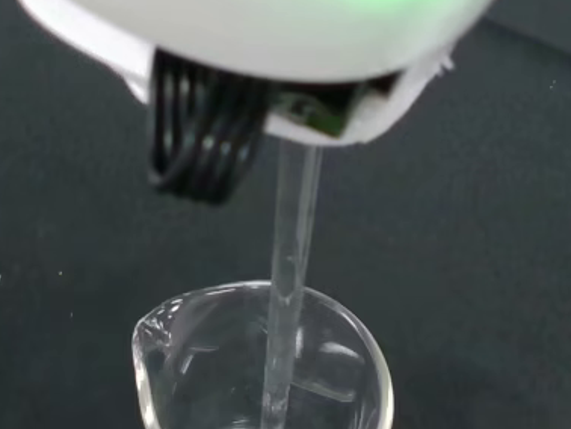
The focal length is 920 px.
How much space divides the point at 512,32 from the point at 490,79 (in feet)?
0.121

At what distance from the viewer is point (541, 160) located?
1.406 feet

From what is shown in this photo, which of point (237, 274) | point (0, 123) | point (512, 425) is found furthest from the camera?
point (0, 123)

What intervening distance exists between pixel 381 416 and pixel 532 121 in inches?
9.58

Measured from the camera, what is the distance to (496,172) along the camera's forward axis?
422 millimetres

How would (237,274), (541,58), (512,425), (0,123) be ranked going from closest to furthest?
1. (512,425)
2. (237,274)
3. (0,123)
4. (541,58)

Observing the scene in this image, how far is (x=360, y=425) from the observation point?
0.848 ft

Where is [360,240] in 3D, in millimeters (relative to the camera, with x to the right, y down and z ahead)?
(32, 11, 393)

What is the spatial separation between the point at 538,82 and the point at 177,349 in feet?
0.872

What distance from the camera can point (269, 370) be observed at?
0.287 m

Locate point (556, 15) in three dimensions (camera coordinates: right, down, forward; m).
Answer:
(0.138, -0.101, 0.487)

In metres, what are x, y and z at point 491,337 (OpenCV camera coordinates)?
(0.082, 0.049, 0.372)

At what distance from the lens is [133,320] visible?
1.179ft

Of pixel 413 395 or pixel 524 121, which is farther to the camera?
pixel 524 121

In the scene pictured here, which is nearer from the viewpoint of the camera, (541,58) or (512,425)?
(512,425)

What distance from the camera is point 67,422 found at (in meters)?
0.332

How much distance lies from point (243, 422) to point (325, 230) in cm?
10.4

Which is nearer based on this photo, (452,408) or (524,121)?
(452,408)

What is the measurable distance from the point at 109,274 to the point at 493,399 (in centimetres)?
15.9

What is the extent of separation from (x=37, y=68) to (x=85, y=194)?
78mm

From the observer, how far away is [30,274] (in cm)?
36.8

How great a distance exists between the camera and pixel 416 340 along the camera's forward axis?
0.367m

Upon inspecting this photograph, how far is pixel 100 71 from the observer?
1.429 feet
